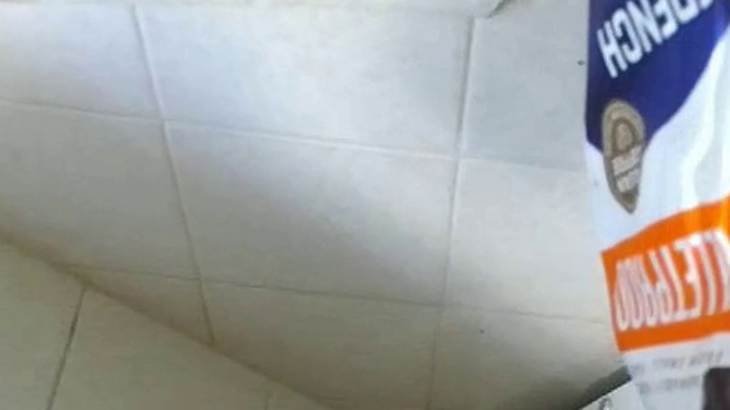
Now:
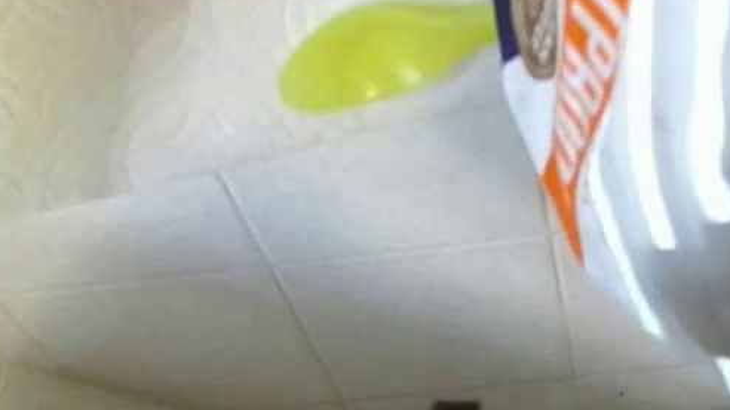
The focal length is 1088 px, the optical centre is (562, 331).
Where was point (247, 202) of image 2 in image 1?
[155, 47]
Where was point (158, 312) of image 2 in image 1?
[25, 141]
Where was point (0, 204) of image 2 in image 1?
out of view
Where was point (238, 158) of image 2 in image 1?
out of view
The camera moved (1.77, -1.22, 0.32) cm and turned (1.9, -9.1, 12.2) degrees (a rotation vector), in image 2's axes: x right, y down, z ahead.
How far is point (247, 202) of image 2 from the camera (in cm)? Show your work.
Match in image 1: (155, 47)
Lens distortion: small
Corrected for the turn = (155, 47) rotated by (-1.9, 9.1, -12.2) degrees = (300, 167)
Disparity in x = 300 - 247 = 53 px
Pixels from centre = 300 - 562 = -262 px
Depth = (focal length * move right - pixels from centre * move ahead) / disparity = (1088 * 1.77 - (-262) * 0.32) / 53 = (1925.76 - (-83.84)) / 53 = 2009.6 / 53 = 37.9 cm
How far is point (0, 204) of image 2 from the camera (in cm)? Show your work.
Match in image 1: out of view, so can't triangulate
Estimated depth ≈ 30.8 cm
